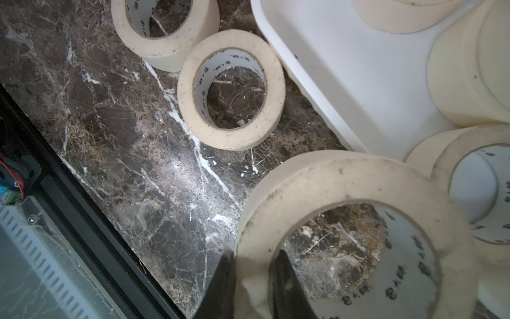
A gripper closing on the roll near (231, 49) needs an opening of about 115 millimetres.
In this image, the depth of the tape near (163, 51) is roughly 195 millimetres.
